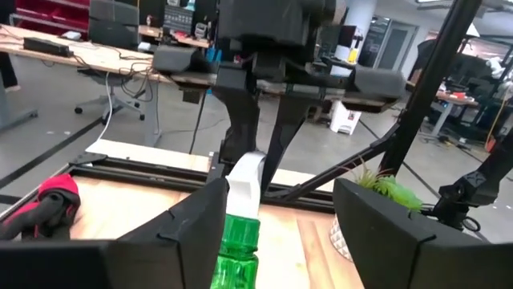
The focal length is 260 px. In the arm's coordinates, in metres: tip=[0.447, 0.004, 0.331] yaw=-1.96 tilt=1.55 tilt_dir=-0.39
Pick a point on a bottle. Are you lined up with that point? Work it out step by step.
Bottle: pixel (237, 259)
Spot straight below the gripper: below the picture
Gap right in the picture ≈ -0.010 m
Gap up in the picture ≈ 0.021 m
Picture right, in the arm's axes = (cos(yaw), sin(yaw)) = (cos(-1.96), sin(-1.96)) = (-0.379, -0.925)
Picture up, in the arm's axes = (-sin(yaw), cos(yaw)) = (0.925, -0.379)
Move = gap right × picture right + gap up × picture up = -0.010 × (-0.379, -0.925) + 0.021 × (0.925, -0.379) = (0.023, 0.001) m
Target = tip + move = (0.447, 0.004) + (0.023, 0.001) = (0.470, 0.005) m
Length of the move = √(0.023² + 0.001²) = 0.023 m
Lined up (within 0.02 m)? 0.023 ≥ 0.02, so no
